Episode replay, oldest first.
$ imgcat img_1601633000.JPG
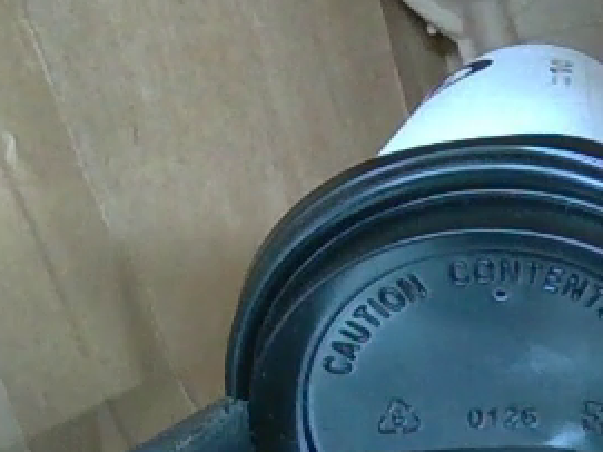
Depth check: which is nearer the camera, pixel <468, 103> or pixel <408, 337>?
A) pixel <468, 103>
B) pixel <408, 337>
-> B
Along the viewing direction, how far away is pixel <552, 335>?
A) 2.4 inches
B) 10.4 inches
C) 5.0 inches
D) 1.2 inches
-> C
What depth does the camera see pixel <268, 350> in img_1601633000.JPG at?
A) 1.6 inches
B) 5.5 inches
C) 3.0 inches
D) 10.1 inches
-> B
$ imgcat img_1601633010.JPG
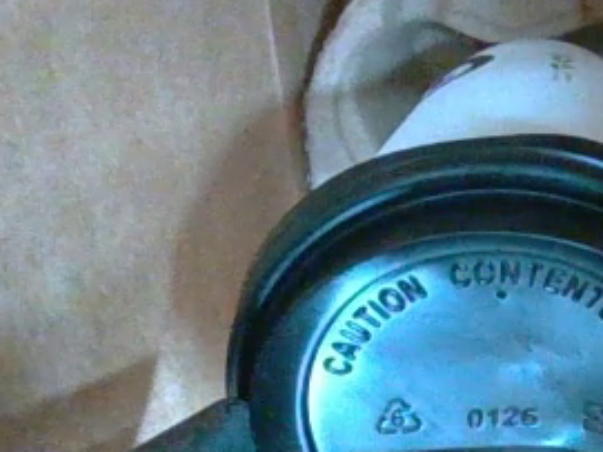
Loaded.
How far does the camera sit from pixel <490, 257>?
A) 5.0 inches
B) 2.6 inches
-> A
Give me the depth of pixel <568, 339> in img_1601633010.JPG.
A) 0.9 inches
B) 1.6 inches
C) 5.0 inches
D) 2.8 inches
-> C
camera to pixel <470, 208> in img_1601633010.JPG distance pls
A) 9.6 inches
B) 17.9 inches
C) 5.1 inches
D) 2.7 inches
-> C
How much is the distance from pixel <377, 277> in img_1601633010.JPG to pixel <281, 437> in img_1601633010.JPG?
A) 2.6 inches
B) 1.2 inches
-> B
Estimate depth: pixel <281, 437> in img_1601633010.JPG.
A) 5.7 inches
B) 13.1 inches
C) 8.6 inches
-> A
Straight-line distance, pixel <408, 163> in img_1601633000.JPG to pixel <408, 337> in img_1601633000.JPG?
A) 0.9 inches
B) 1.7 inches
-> A
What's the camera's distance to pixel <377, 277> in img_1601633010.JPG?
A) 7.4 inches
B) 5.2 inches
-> B
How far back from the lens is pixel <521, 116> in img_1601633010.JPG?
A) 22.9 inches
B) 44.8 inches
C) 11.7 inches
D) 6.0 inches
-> D
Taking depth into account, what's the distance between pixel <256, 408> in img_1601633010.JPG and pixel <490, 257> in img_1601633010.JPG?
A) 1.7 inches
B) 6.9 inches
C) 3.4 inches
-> A
